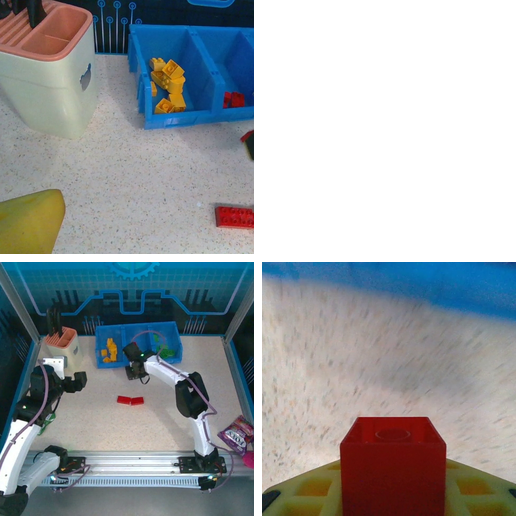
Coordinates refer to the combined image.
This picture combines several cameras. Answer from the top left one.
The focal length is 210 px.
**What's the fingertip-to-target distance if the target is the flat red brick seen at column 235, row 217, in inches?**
around 12.8 inches

